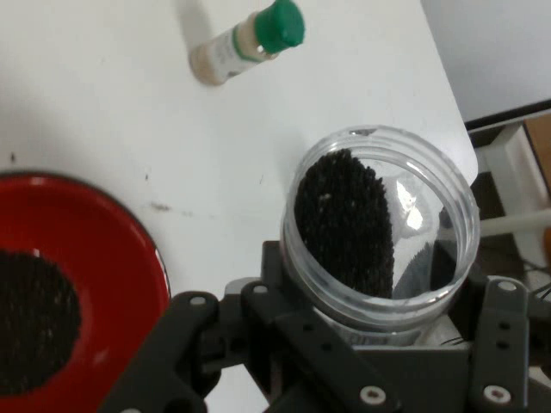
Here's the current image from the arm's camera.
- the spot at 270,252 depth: 176 millimetres
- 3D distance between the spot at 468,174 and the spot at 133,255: 629 millimetres
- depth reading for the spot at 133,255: 328 millimetres
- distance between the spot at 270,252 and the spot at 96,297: 204 millimetres
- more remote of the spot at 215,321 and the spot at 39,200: The spot at 39,200
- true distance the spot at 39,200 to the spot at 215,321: 194 millimetres
